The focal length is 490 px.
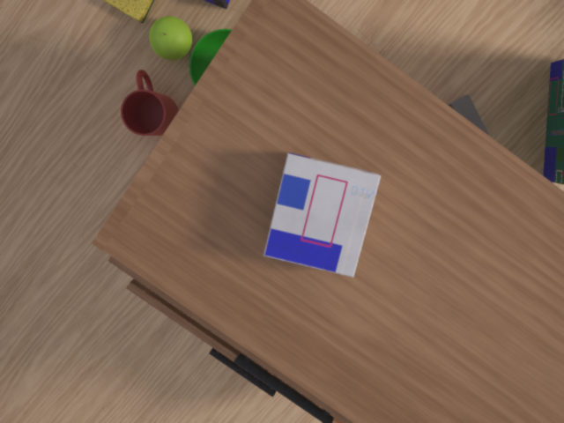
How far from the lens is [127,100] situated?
80.2 cm

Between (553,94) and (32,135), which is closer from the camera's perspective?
(553,94)

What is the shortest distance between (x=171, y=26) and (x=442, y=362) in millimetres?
653

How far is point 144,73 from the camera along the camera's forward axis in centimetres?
82.5

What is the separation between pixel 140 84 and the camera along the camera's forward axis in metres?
0.800

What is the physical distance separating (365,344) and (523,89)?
63.4cm

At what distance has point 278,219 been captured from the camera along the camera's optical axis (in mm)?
389

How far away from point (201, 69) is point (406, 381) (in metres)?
0.630

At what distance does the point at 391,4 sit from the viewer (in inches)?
33.00

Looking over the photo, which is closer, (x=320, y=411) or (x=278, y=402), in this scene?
(x=320, y=411)

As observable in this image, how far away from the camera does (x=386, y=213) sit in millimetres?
412

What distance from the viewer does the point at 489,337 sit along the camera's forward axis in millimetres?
426

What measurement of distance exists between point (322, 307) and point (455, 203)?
14.3cm

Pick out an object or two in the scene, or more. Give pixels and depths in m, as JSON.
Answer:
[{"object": "mug", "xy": [147, 109], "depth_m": 0.879}, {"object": "box", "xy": [321, 214], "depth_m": 0.387}]

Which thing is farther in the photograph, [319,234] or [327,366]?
[327,366]

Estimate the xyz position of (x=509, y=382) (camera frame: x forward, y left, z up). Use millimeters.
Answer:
(431, -200, -151)

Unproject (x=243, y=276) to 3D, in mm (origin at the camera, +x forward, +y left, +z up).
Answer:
(426, 33, -56)

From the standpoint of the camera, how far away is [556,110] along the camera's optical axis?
2.701 ft
